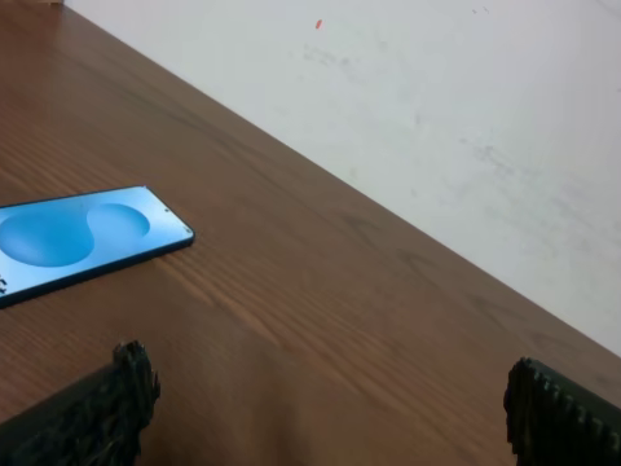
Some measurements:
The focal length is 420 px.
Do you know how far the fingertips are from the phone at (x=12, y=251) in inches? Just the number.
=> 10.2
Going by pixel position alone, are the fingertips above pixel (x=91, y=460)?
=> yes
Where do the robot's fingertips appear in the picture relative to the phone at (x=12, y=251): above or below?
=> below
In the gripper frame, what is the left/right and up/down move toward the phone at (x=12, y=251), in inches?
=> 7.8 left, 2.1 down
